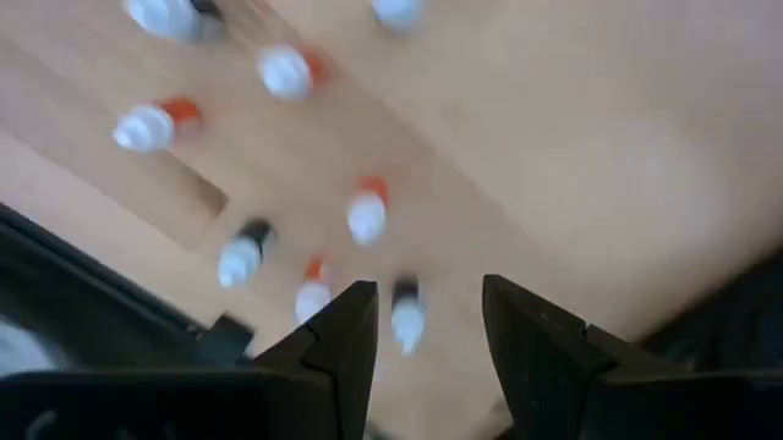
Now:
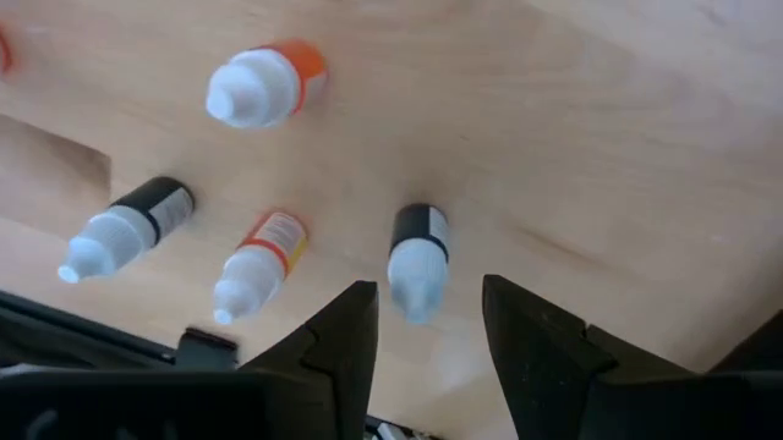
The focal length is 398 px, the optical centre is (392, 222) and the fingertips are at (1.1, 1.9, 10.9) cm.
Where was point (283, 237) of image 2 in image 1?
[329, 280]
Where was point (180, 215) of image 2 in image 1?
[269, 248]
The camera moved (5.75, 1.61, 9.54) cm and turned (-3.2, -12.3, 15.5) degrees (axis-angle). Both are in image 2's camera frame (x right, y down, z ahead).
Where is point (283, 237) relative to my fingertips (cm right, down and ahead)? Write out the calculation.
Match in image 1: (329, 280)
Lens distortion: small
Without the rotation = (329, 280) rotated by (3.2, 12.3, -15.5) degrees = (429, 260)
Disparity in x = 429 - 283 = 146 px
Pixels from centre = 429 - 392 = 37 px
Depth = (focal length · move right - pixels from centre · move ahead) / disparity = (398 · 5.75 - 37 · 9.54) / 146 = (2288.5 - 352.98) / 146 = 1935.52 / 146 = 13.3 cm
Right of the camera = (x - centre x) · depth / focal length = (283 - 392) · 13.3 / 398 = -3.6 cm
Down from the camera = (y - centre y) · depth / focal length = (237 - 222) · 13.3 / 398 = 0.5 cm
Offset = (right, down, depth) - fingertips = (-3.6, 0.5, 13.3) - (1.1, 1.9, 10.9) = (-4.7, -1.4, 2.4) cm
Between the fingers? no
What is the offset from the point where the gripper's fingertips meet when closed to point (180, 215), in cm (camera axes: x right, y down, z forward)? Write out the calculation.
Match in image 1: (269, 248)
Lens distortion: small
Without the rotation = (269, 248) rotated by (3.2, 12.3, -15.5) degrees = (365, 245)
Disparity in x = 365 - 180 = 185 px
Pixels from centre = 365 - 392 = -27 px
Depth = (focal length · move right - pixels from centre · move ahead) / disparity = (398 · 5.75 - (-27) · 9.54) / 185 = (2288.5 - (-257.58)) / 185 = 2546.08 / 185 = 13.8 cm
Right of the camera = (x - centre x) · depth / focal length = (180 - 392) · 13.8 / 398 = -7.4 cm
Down from the camera = (y - centre y) · depth / focal length = (215 - 222) · 13.8 / 398 = -0.2 cm
Offset = (right, down, depth) - fingertips = (-7.4, -0.2, 13.8) - (1.1, 1.9, 10.9) = (-8.5, -2.1, 2.9) cm
Between the fingers? no
